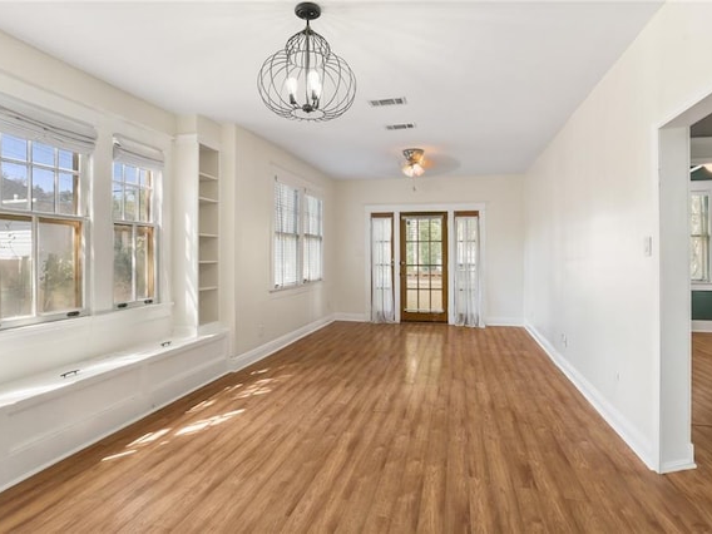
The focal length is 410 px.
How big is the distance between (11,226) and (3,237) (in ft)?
0.32

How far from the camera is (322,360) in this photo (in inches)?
207

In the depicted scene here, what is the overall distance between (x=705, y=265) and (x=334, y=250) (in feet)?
21.0

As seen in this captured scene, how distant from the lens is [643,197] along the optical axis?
8.68ft

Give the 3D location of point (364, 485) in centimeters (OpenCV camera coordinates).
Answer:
(5, 127, 239)

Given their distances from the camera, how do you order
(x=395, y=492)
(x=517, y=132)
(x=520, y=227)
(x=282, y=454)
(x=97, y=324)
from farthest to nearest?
(x=520, y=227), (x=517, y=132), (x=97, y=324), (x=282, y=454), (x=395, y=492)

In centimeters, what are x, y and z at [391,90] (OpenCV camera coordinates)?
(32, -159, 371)

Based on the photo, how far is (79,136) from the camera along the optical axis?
3334mm

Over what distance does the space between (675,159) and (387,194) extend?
583cm

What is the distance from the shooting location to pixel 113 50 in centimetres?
306

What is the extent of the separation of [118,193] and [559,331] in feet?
16.3

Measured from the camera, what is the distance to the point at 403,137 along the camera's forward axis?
5.16 meters

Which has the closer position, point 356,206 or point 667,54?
point 667,54

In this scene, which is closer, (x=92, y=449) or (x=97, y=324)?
(x=92, y=449)

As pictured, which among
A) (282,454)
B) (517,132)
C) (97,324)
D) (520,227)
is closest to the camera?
(282,454)

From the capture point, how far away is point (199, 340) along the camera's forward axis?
4.20 m

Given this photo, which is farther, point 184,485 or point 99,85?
point 99,85

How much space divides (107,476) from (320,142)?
427cm

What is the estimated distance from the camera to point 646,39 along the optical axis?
8.60ft

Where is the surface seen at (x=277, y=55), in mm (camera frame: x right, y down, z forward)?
(-581, -1571, 3080)

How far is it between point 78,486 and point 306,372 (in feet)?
8.20

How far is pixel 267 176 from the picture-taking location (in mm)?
5539

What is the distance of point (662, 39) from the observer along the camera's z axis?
7.93 feet
